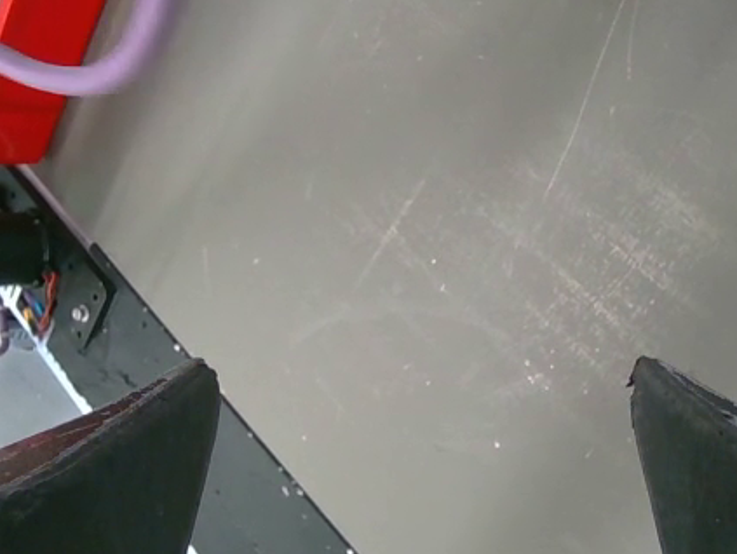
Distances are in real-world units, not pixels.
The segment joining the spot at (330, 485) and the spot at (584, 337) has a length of 20.7 centimetres.
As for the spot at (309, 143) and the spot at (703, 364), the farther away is the spot at (309, 143).
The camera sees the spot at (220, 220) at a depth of 50.0 centimetres.
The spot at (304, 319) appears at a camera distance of 46.2 centimetres.
